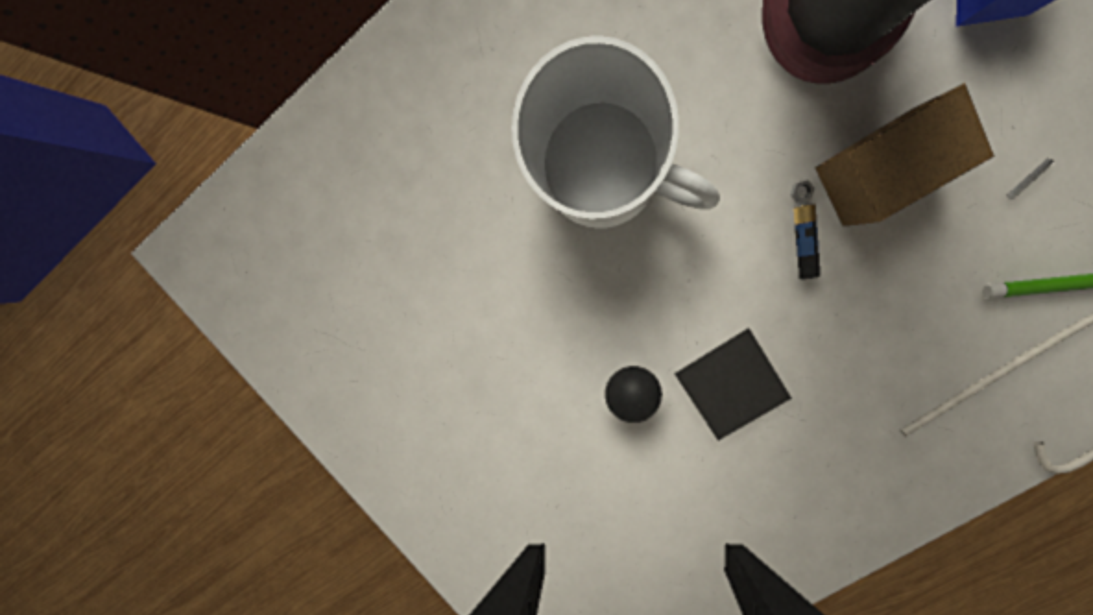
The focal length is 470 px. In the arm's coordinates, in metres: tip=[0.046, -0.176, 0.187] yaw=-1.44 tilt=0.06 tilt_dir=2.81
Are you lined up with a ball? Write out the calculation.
Ball: pixel (634, 394)
Where the gripper would land: (624, 401)
Error right in the picture ≈ 0.007 m
Error up in the picture ≈ 0.005 m
Picture right, in the arm's axes = (cos(yaw), sin(yaw)) = (cos(-1.44), sin(-1.44)) = (0.130, -0.991)
Picture up, in the arm's axes = (-sin(yaw), cos(yaw)) = (0.991, 0.130)
Move = error right × picture right + error up × picture up = 0.007 × (0.130, -0.991) + 0.005 × (0.991, 0.130) = (0.006, -0.006) m
Target = tip + move = (0.046, -0.176) + (0.006, -0.006) = (0.052, -0.182) m
Length of the move = √(0.006² + (-0.006)²) = 0.008 m
Lined up (within 0.02 m)? 0.008 < 0.02, so yes
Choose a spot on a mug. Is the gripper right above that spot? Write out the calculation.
Mug: pixel (602, 133)
Where the gripper would land: (624, 401)
Error right in the picture ≈ -0.015 m
Error up in the picture ≈ 0.182 m
Picture right, in the arm's axes = (cos(yaw), sin(yaw)) = (cos(-1.44), sin(-1.44)) = (0.130, -0.991)
Picture up, in the arm's axes = (-sin(yaw), cos(yaw)) = (0.991, 0.130)
Move = error right × picture right + error up × picture up = -0.015 × (0.130, -0.991) + 0.182 × (0.991, 0.130) = (0.178, 0.039) m
Target = tip + move = (0.046, -0.176) + (0.178, 0.039) = (0.224, -0.137) m
Length of the move = √(0.178² + 0.039²) = 0.182 m
Lined up (within 0.02 m)? 0.182 ≥ 0.02, so no
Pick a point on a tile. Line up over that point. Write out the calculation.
Tile: pixel (733, 385)
Where the gripper would land: (624, 401)
Error right in the picture ≈ 0.085 m
Error up in the picture ≈ 0.001 m
Picture right, in the arm's axes = (cos(yaw), sin(yaw)) = (cos(-1.44), sin(-1.44)) = (0.130, -0.991)
Picture up, in the arm's axes = (-sin(yaw), cos(yaw)) = (0.991, 0.130)
Move = error right × picture right + error up × picture up = 0.085 × (0.130, -0.991) + 0.001 × (0.991, 0.130) = (0.012, -0.084) m
Target = tip + move = (0.046, -0.176) + (0.012, -0.084) = (0.058, -0.260) m
Length of the move = √(0.012² + (-0.084)²) = 0.085 m
Lined up to begin with (within 0.02 m)? 0.085 ≥ 0.02, so no
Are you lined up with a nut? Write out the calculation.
Nut: pixel (809, 191)
Where the gripper would land: (624, 401)
Error right in the picture ≈ 0.128 m
Error up in the picture ≈ 0.142 m
Picture right, in the arm's axes = (cos(yaw), sin(yaw)) = (cos(-1.44), sin(-1.44)) = (0.130, -0.991)
Picture up, in the arm's axes = (-sin(yaw), cos(yaw)) = (0.991, 0.130)
Move = error right × picture right + error up × picture up = 0.128 × (0.130, -0.991) + 0.142 × (0.991, 0.130) = (0.157, -0.108) m
Target = tip + move = (0.046, -0.176) + (0.157, -0.108) = (0.203, -0.284) m
Length of the move = √(0.157² + (-0.108)²) = 0.191 m
Lined up (within 0.02 m)? 0.191 ≥ 0.02, so no
